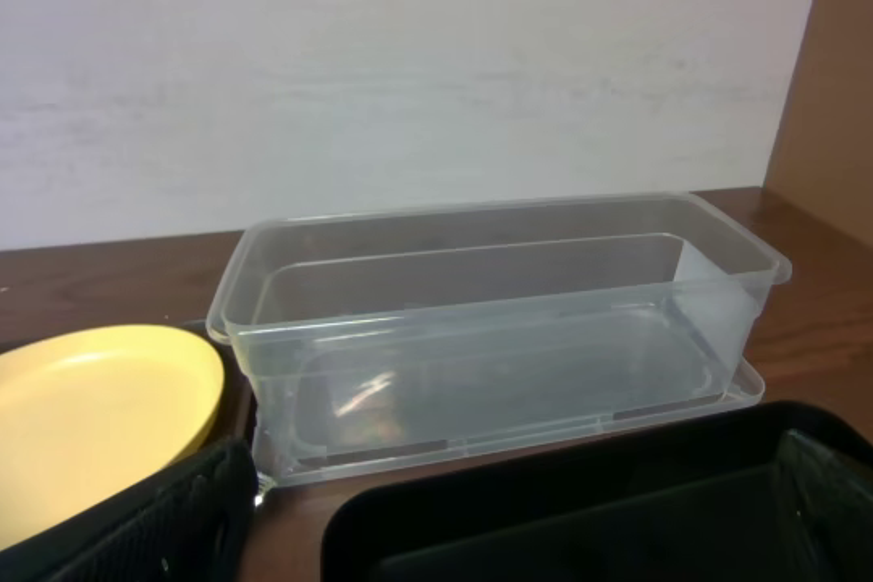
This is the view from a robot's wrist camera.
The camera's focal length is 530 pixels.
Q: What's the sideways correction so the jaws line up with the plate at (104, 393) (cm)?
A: Should be 26.1 cm to the left.
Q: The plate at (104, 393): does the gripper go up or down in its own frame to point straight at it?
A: It's down.
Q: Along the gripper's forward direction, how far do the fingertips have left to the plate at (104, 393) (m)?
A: About 0.205 m, forward only.
